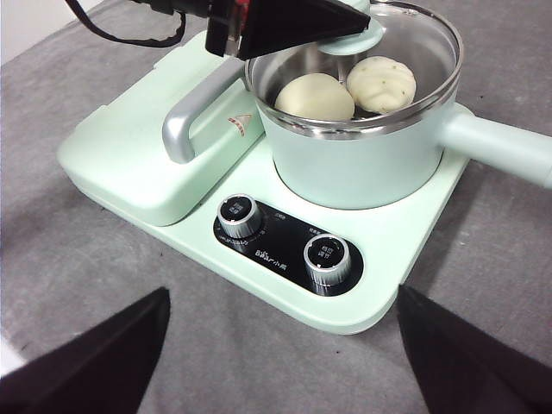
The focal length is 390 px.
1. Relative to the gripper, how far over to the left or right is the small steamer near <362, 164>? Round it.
Around 6 centimetres right.
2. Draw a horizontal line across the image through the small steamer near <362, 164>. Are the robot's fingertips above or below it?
The robot's fingertips appear below the small steamer near <362, 164> in the image.
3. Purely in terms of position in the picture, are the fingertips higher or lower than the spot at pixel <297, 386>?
In the picture, the fingertips appear higher than the spot at pixel <297, 386>.
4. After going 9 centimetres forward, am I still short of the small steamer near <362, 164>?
Yes
